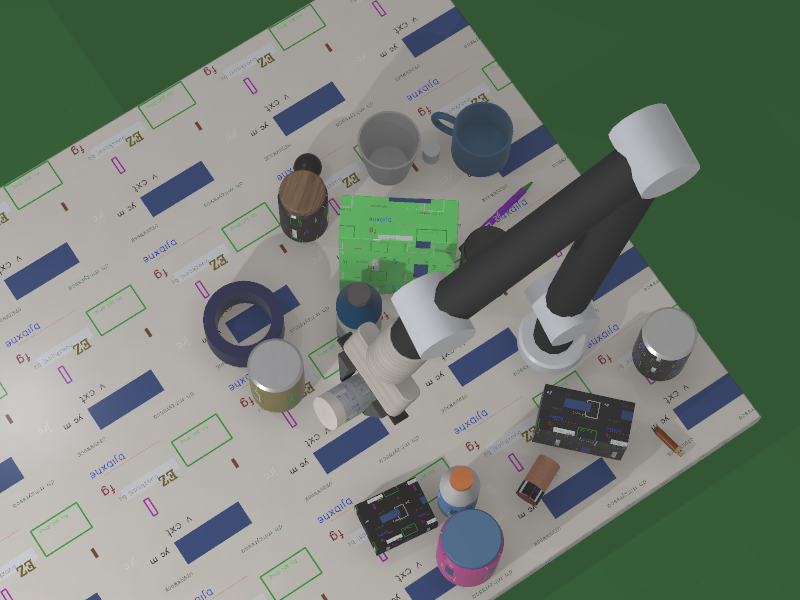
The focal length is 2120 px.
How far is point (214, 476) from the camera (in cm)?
284.0
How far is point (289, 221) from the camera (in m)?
2.873
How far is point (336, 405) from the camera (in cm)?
264.2
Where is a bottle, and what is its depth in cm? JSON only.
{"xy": [357, 307], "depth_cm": 276.8}
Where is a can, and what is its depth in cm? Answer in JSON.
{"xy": [664, 344], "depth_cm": 279.5}
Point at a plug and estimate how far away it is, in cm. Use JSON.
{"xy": [668, 441], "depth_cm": 285.7}
